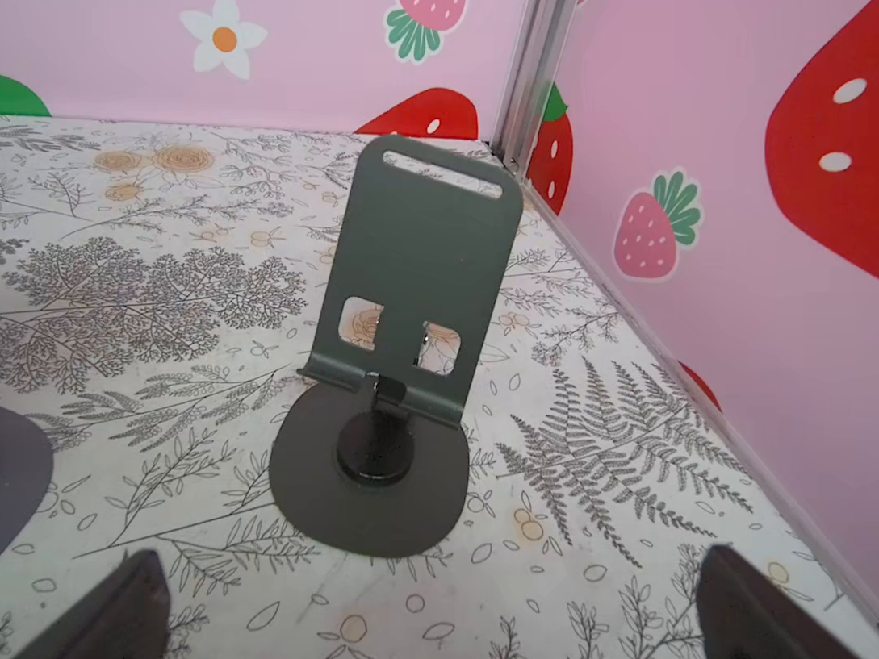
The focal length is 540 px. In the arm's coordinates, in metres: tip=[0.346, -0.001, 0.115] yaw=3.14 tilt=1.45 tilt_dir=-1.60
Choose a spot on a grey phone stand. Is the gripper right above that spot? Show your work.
Grey phone stand: pixel (369, 460)
Going straight down, the gripper lands: below the image
Offset right in the image ≈ -0.006 m
Offset up in the image ≈ 0.095 m
Image right, in the arm's axes = (cos(yaw), sin(yaw)) = (cos(3.14), sin(3.14)) = (-1.000, 0.002)
Image up, in the arm's axes = (-sin(yaw), cos(yaw)) = (-0.002, -1.000)
Move = offset right · image right + offset up · image up = -0.006 · (-1.000, 0.002) + 0.095 · (-0.002, -1.000) = (0.006, -0.095) m
Target = tip + move = (0.346, -0.001) + (0.006, -0.095) = (0.352, -0.096) m
Distance to move = √(0.006² + (-0.095)²) = 0.095 m
Lined up (within 0.02 m)? 0.095 ≥ 0.02, so no
